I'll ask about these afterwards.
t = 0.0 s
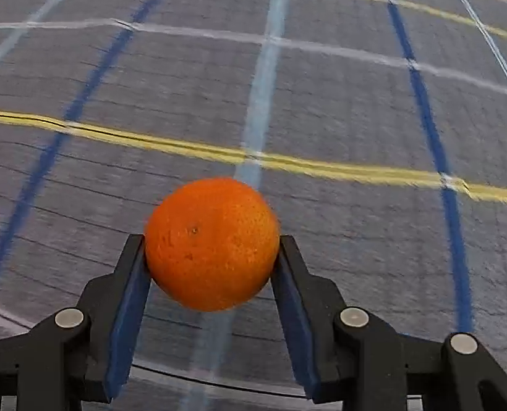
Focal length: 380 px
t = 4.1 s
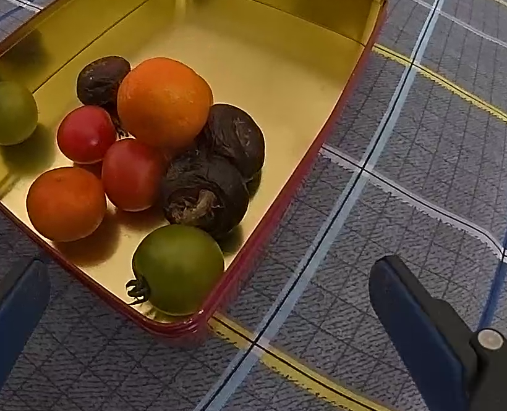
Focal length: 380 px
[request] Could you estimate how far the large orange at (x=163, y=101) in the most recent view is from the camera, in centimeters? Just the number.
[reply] 15.0
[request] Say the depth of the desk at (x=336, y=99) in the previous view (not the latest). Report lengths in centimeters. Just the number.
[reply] 21.8
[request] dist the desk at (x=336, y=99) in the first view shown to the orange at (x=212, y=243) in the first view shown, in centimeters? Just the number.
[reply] 15.1
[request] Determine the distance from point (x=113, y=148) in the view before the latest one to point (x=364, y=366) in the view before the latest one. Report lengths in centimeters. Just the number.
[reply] 16.1
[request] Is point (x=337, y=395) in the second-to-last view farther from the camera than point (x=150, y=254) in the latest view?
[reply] no
